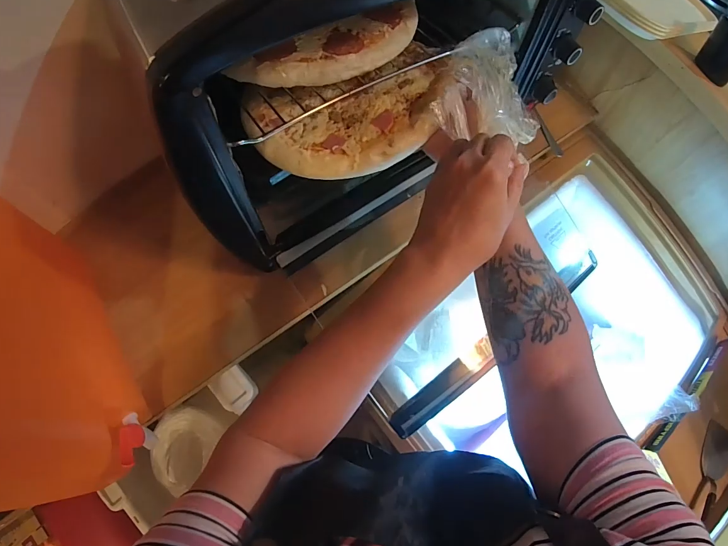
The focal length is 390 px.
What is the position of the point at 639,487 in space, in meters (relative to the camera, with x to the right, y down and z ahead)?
(0.167, 0.132, 0.166)

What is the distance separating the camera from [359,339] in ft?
0.902

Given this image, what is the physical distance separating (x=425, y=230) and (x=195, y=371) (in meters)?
0.331

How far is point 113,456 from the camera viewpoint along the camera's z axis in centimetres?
31.4

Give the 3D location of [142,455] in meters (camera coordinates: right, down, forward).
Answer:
(-0.435, 0.354, 0.608)

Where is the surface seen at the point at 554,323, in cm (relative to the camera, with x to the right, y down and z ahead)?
(14.9, 3.9, 27.8)

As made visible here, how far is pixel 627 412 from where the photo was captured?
2.185ft

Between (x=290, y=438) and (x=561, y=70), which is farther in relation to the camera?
(x=561, y=70)

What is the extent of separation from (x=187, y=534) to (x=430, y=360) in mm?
468

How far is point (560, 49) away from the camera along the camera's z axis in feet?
1.199

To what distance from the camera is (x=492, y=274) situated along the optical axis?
1.010ft

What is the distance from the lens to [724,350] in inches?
17.40

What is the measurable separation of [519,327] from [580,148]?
51.9cm

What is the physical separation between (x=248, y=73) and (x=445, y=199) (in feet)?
0.693

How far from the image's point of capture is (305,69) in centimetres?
30.3

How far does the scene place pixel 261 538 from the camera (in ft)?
0.631

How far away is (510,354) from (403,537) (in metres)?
0.168

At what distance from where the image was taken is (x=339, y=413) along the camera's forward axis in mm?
289

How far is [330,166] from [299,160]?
0.099 feet
